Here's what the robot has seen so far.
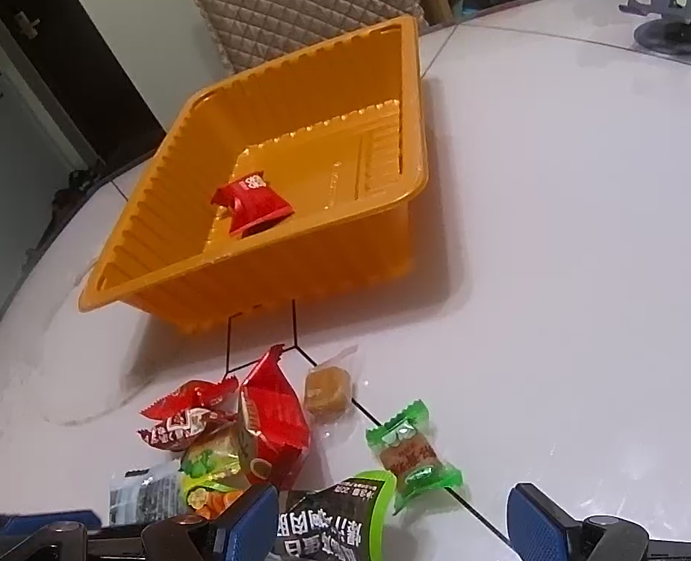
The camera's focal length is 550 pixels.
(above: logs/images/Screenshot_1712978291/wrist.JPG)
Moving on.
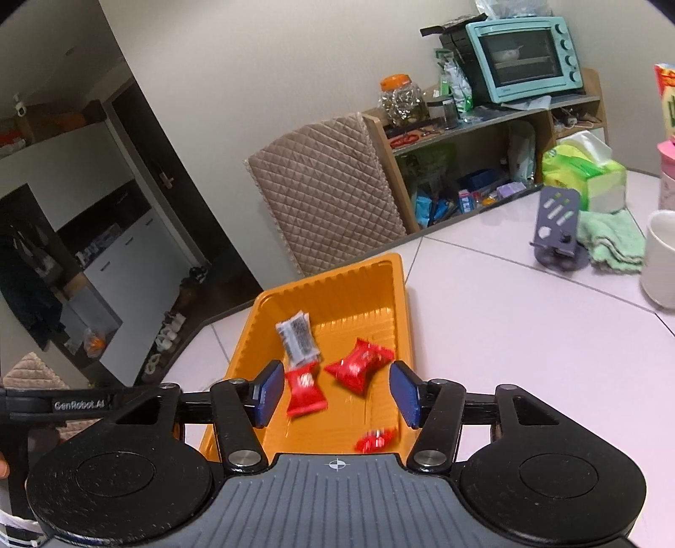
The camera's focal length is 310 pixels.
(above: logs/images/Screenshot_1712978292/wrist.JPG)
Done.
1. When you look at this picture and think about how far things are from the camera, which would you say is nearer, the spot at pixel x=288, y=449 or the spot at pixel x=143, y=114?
spot at pixel x=288, y=449
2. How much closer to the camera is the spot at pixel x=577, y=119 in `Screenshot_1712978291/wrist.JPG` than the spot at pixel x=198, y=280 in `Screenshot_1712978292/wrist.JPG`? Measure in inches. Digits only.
98.3
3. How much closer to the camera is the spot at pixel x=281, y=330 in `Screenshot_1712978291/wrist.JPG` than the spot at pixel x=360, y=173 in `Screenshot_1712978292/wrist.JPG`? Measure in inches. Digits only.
27.1
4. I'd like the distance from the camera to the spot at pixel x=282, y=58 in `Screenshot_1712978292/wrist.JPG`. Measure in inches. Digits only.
37.2
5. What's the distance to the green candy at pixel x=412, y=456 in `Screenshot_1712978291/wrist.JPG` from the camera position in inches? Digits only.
8.3
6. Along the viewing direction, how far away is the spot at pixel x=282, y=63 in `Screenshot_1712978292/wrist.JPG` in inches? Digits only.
37.7
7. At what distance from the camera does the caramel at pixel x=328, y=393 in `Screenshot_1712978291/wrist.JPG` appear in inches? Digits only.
10.0
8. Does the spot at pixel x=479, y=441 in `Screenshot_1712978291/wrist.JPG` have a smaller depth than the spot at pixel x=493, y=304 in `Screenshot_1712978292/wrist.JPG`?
Yes
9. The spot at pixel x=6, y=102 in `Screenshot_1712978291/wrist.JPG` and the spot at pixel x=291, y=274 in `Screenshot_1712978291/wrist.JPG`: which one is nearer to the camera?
spot at pixel x=291, y=274 in `Screenshot_1712978291/wrist.JPG`
